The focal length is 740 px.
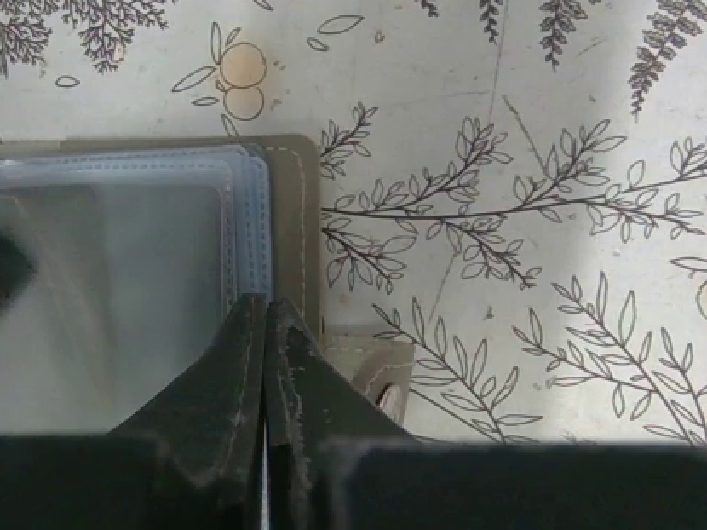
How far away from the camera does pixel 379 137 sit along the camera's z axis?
15.1 cm

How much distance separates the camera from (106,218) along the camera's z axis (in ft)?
0.506

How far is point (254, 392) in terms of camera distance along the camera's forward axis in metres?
0.095

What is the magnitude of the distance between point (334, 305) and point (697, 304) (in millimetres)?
70

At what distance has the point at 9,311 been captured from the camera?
15.8 centimetres

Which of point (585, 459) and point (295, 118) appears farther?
point (295, 118)

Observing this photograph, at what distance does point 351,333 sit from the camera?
0.157 metres

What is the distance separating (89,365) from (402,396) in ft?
0.224

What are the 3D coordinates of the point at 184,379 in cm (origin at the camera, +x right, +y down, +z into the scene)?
(-2.3, 1.5, 9.8)

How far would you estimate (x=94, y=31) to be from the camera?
0.508ft

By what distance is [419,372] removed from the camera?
0.156 metres

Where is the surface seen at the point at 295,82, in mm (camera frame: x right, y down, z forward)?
(-12, -38, 152)

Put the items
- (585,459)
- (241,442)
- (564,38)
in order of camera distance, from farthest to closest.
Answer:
1. (564,38)
2. (241,442)
3. (585,459)

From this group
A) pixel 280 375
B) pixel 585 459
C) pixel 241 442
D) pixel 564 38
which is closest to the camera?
pixel 585 459

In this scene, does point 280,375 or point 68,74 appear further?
point 68,74

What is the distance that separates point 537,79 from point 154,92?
0.079 metres

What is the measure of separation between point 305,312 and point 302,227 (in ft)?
0.059

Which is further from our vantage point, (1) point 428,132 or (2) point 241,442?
(1) point 428,132

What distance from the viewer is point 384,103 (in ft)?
0.494

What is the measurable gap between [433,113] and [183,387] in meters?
0.081

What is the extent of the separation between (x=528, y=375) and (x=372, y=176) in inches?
2.01

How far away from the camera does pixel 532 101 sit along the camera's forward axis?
0.147 m

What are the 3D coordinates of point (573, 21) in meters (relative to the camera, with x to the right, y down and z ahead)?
(0.042, -0.047, 0.145)
